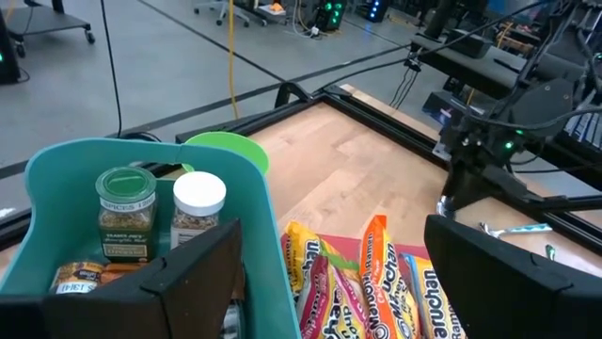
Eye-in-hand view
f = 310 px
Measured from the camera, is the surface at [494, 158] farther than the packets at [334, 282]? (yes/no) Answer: yes
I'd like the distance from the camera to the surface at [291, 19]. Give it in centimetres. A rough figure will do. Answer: 448
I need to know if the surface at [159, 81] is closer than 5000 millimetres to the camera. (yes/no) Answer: yes
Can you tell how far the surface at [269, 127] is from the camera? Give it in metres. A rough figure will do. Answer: 0.59
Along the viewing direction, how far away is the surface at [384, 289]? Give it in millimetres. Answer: 260
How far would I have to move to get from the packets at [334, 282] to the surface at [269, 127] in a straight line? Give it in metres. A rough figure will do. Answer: 0.42
